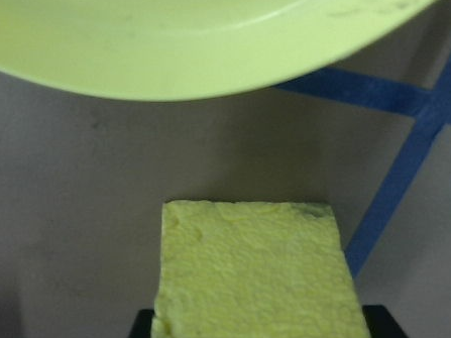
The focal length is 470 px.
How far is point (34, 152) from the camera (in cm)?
15.0
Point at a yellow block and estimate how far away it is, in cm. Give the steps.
Location: (259, 297)
Opposite edges: (155, 298), (357, 298)
Size in pixels = 357 - 155 = 202 px
Physical size ~ 5.7 cm
Distance = focal length * physical size / size in pixels = 470 * 5.7 / 202 = 13.3 cm
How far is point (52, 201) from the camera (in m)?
0.16
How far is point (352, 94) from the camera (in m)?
0.14
